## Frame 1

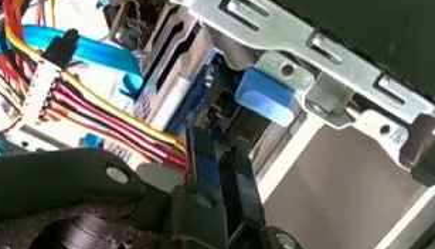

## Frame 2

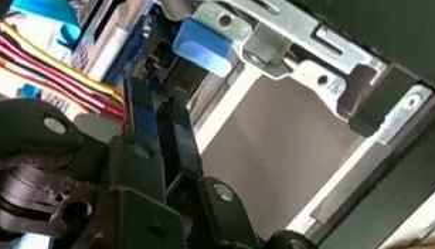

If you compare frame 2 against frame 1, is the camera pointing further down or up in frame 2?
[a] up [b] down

b

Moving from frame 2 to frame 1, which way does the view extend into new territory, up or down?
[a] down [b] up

b

